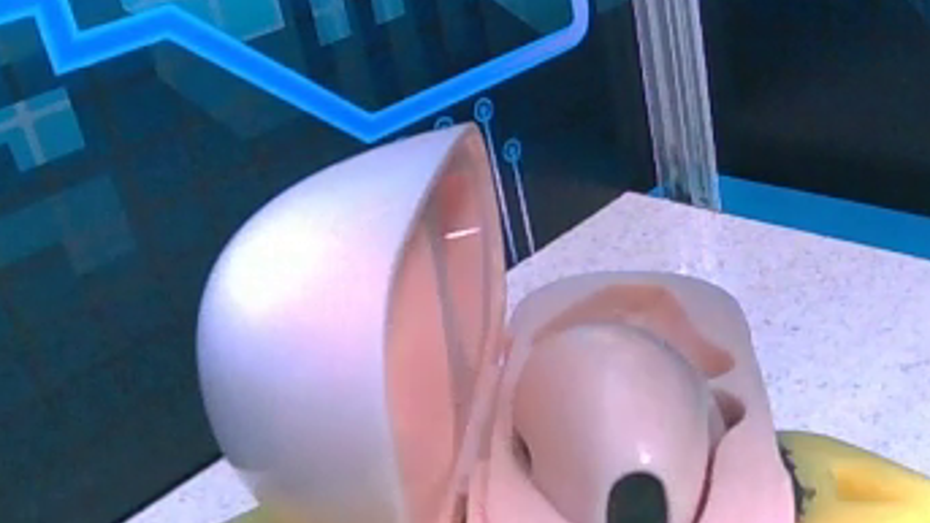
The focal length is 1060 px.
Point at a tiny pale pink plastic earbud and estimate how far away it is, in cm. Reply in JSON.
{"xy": [616, 421], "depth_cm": 6.0}
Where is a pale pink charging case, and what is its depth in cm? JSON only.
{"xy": [364, 356], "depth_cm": 5.6}
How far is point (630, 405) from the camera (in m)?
0.06
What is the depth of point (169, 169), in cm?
57.9
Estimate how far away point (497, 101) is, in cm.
75.8
